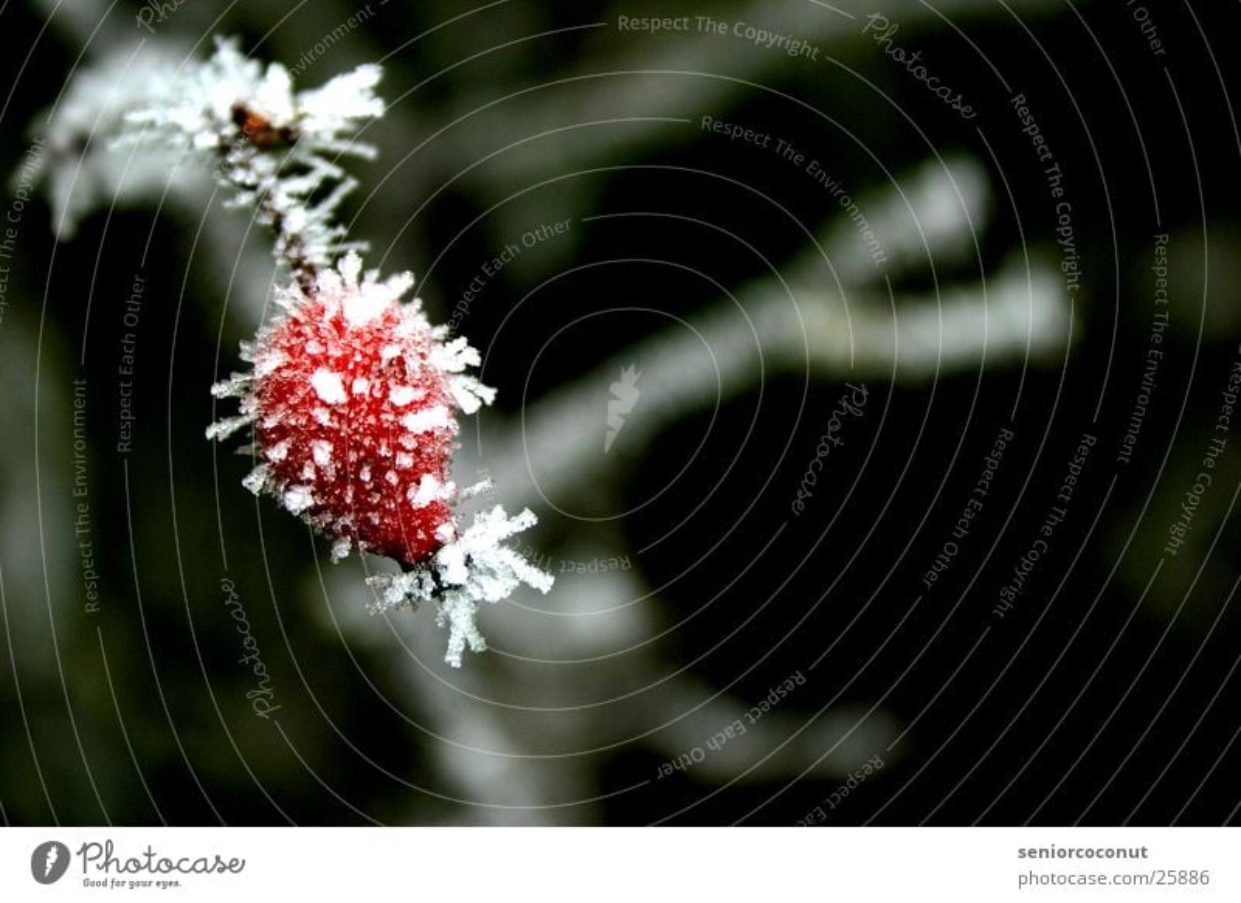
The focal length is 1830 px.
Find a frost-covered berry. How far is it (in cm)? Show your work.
Location: (376, 442)
Edges: (289, 290), (484, 647)
Size in the image = sqrt((484 - 289)**2 + (647 - 290)**2) = 407 px
True size ~ 2.1 cm
Depth = focal length * true size / size in the image = 1830 * 2.1 / 407 = 9.4 cm
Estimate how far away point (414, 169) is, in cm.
13.7
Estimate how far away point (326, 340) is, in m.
0.095
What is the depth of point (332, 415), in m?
0.093
